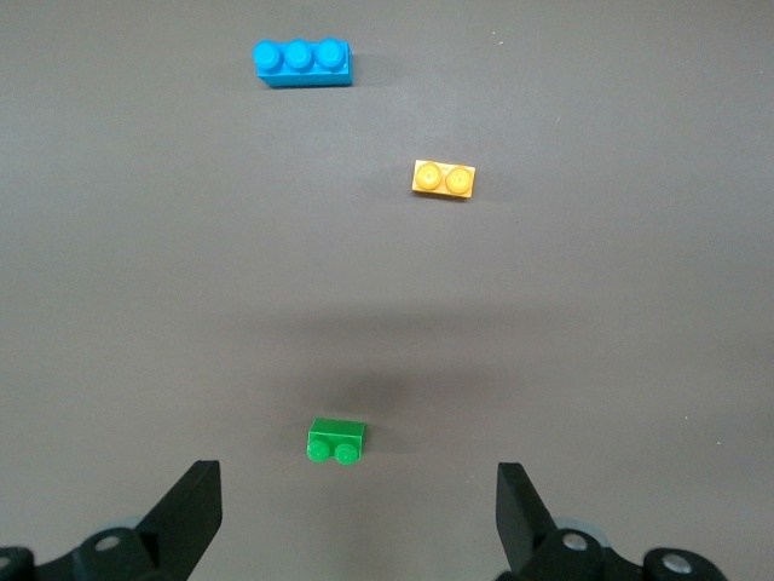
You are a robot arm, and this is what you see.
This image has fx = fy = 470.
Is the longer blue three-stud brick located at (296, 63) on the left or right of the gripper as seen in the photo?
Left.
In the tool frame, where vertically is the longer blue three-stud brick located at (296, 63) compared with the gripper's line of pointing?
Up: 26.5cm.
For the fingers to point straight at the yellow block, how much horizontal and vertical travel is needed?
Right: 5.3cm, up: 15.3cm.
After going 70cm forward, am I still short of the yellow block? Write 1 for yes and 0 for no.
0
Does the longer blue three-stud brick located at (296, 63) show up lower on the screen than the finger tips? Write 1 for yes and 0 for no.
0.
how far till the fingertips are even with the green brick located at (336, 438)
Around 37.2cm.
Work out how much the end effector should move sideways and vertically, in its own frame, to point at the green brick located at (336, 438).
Left: 5.3cm, down: 13.8cm.
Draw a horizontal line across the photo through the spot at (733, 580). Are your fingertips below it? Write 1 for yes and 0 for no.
0.
